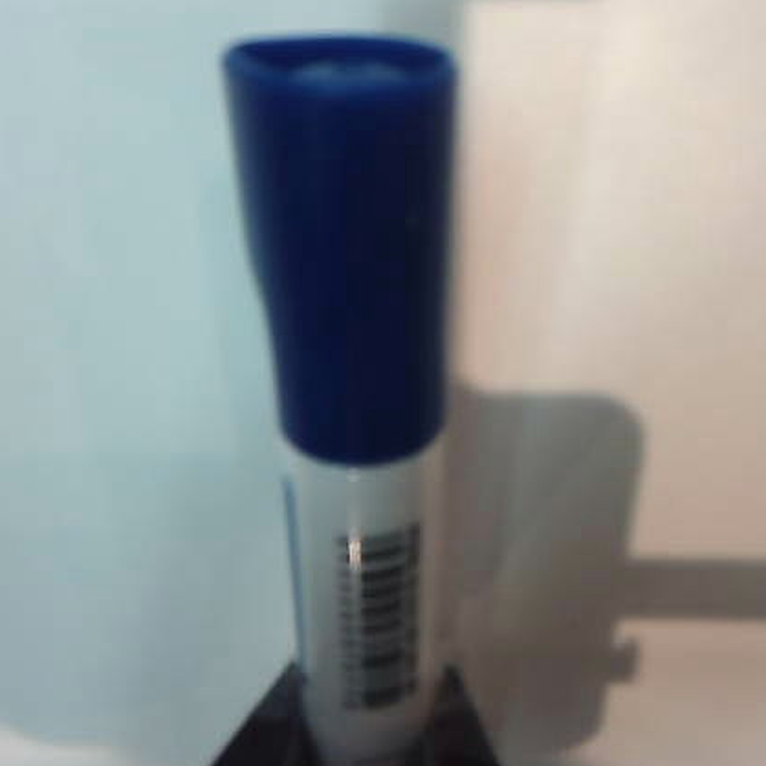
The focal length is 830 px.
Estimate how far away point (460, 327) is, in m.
0.09
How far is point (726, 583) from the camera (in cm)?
11.1
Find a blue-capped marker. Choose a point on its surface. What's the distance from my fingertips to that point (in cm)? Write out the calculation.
Where the fingertips would meet: at (368, 700), depth ~ 9.5 cm
Blue-capped marker: at (343, 257), depth ~ 7.1 cm
Forward = object depth - fingertip depth = 7.1 - 9.5 = -2.4 cm
Right of the fingertips ~ 0.0 cm
Down from the fingertips ~ -4.7 cm
Straight-line distance = sqrt(forward**2 + right**2 + down**2) = sqrt((-2.4)**2 + 0.0**2 + (-4.7)**2) = 5.3 cm
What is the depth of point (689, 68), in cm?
7.8
